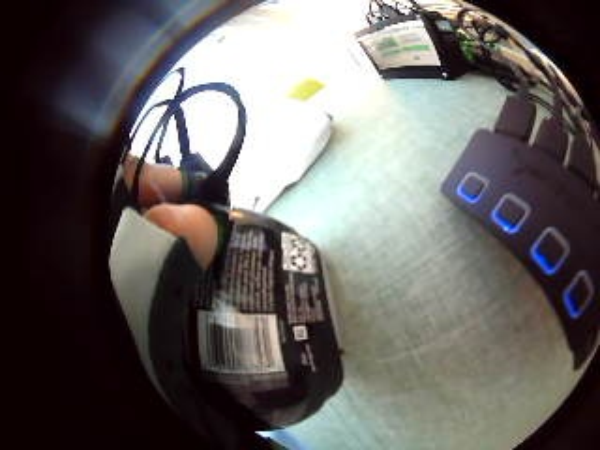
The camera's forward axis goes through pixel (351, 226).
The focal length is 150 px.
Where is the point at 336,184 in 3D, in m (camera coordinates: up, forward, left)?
(0.037, 0.133, 0.013)

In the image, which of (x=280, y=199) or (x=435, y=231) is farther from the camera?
(x=280, y=199)

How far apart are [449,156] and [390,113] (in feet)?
0.29

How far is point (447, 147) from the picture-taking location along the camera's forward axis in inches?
3.37

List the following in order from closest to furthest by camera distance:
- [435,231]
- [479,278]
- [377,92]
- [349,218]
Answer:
[479,278] < [435,231] < [349,218] < [377,92]

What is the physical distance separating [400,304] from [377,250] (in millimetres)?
35

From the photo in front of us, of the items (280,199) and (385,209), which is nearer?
(385,209)

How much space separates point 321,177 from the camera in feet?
0.49

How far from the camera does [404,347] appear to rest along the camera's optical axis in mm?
65

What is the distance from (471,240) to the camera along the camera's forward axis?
0.211 ft

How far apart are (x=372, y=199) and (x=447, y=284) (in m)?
0.07

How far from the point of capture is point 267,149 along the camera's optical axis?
6.24 inches

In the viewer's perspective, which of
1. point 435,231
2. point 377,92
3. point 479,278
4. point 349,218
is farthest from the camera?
point 377,92

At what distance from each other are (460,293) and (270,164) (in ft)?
0.73

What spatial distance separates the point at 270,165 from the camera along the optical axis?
169 millimetres

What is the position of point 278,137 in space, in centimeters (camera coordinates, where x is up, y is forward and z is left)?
(10.9, 15.3, 8.9)

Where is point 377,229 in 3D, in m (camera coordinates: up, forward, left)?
(-0.002, 0.097, -0.017)

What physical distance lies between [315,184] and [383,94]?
154 millimetres

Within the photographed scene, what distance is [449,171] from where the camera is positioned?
0.266 feet

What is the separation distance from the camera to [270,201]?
0.670ft

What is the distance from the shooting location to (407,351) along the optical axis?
0.206 ft

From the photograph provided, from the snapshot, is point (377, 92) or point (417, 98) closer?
point (417, 98)

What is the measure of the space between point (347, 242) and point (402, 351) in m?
0.08
